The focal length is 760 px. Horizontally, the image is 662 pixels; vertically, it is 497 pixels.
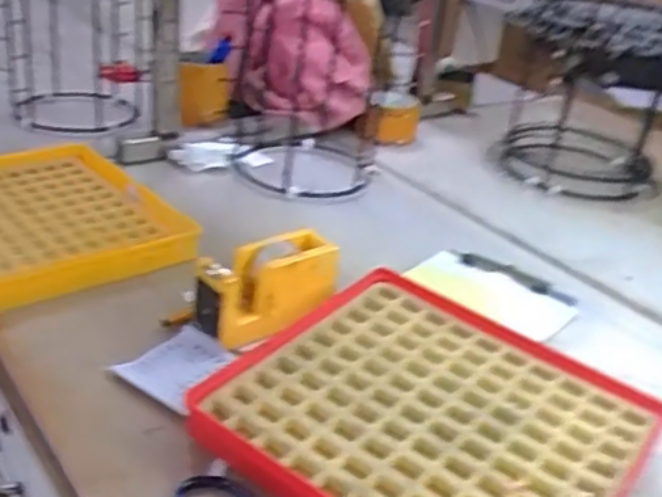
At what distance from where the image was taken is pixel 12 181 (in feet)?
2.464

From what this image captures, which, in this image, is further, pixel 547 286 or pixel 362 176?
pixel 362 176

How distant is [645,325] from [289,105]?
20.59 inches

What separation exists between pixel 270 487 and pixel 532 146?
766 millimetres

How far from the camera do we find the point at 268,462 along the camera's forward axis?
0.482 metres

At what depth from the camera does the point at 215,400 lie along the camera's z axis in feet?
1.720

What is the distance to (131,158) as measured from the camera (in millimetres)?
929

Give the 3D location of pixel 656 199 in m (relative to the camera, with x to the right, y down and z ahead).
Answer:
(0.410, -0.060, 1.014)

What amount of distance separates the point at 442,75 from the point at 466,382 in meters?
0.751

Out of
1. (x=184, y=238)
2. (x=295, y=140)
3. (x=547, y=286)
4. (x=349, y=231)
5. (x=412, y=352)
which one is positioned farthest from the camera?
(x=295, y=140)

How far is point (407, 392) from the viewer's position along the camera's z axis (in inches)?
22.73

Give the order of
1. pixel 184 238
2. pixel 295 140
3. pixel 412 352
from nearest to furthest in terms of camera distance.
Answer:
pixel 412 352
pixel 184 238
pixel 295 140

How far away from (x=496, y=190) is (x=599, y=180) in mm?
138

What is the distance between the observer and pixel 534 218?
0.972 m

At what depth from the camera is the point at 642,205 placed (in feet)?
3.297

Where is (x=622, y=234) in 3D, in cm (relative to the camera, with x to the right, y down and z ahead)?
(34.5, -1.6, 94.7)

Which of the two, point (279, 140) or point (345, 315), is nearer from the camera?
point (345, 315)

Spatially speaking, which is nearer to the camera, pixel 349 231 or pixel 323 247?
pixel 323 247

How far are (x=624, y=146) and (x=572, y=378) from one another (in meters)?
0.557

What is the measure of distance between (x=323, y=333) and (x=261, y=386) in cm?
8.9

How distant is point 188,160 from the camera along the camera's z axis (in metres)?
0.931

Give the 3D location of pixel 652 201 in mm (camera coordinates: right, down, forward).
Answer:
(404, -58, 1010)

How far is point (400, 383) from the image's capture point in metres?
0.586
